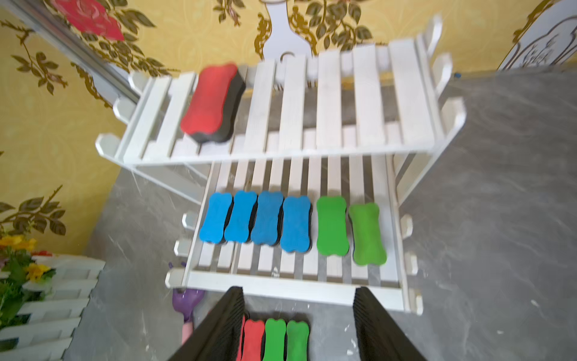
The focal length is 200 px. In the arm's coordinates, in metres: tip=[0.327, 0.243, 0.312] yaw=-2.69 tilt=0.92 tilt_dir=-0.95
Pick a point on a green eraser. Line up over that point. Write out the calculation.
Green eraser: pixel (369, 252)
Going straight down, the gripper lands at: (325, 289)
Offset right in the picture ≈ 0.055 m
Offset up in the picture ≈ 0.037 m
Picture right, in the arm's axes = (cos(yaw), sin(yaw)) = (cos(-2.69), sin(-2.69)) = (-0.900, -0.436)
Picture up, in the arm's axes = (-sin(yaw), cos(yaw)) = (0.436, -0.900)
Move = offset right × picture right + offset up × picture up = 0.055 × (-0.900, -0.436) + 0.037 × (0.436, -0.900) = (-0.033, -0.057) m
Goal = tip + move = (0.327, 0.243) + (-0.033, -0.057) = (0.294, 0.186) m
Length of the move = √((-0.033)² + (-0.057)²) = 0.066 m
Already lined up (within 0.02 m)? 0.066 ≥ 0.02, so no
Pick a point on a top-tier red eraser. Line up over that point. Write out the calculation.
Top-tier red eraser: pixel (207, 123)
Going straight down, the gripper lands at: (325, 289)
Offset right in the picture ≈ -0.077 m
Offset up in the picture ≈ 0.115 m
Picture right, in the arm's axes = (cos(yaw), sin(yaw)) = (cos(-2.69), sin(-2.69)) = (-0.900, -0.436)
Picture up, in the arm's axes = (-sin(yaw), cos(yaw)) = (0.436, -0.900)
Move = offset right × picture right + offset up × picture up = -0.077 × (-0.900, -0.436) + 0.115 × (0.436, -0.900) = (0.119, -0.070) m
Goal = tip + move = (0.327, 0.243) + (0.119, -0.070) = (0.446, 0.173) m
Length of the move = √(0.119² + (-0.070)²) = 0.138 m
Already lined up (within 0.02 m)? 0.138 ≥ 0.02, so no
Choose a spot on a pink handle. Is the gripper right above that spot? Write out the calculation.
Pink handle: pixel (187, 327)
Going straight down, the gripper lands at: (325, 289)
Offset right in the picture ≈ -0.275 m
Offset up in the picture ≈ -0.069 m
Picture right, in the arm's axes = (cos(yaw), sin(yaw)) = (cos(-2.69), sin(-2.69)) = (-0.900, -0.436)
Picture up, in the arm's axes = (-sin(yaw), cos(yaw)) = (0.436, -0.900)
Move = offset right × picture right + offset up × picture up = -0.275 × (-0.900, -0.436) + (-0.069) × (0.436, -0.900) = (0.217, 0.182) m
Goal = tip + move = (0.327, 0.243) + (0.217, 0.182) = (0.544, 0.425) m
Length of the move = √(0.217² + 0.182²) = 0.283 m
Lined up (within 0.02 m)? 0.283 ≥ 0.02, so no
